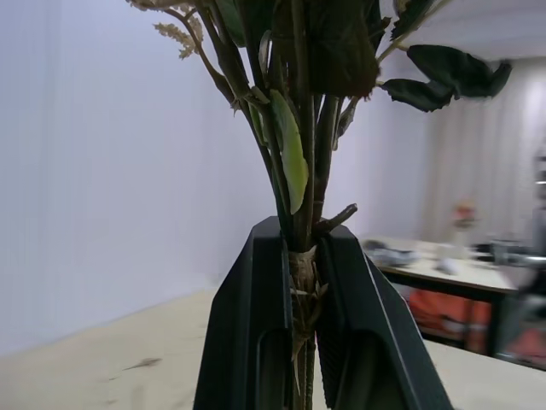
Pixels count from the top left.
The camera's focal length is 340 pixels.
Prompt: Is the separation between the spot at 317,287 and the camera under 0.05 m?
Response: no

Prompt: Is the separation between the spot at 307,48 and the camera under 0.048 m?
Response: no

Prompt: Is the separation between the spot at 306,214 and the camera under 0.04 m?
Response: no

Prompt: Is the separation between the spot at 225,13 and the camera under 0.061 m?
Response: no

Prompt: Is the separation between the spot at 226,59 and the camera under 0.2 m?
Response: yes

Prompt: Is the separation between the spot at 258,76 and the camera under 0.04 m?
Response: no

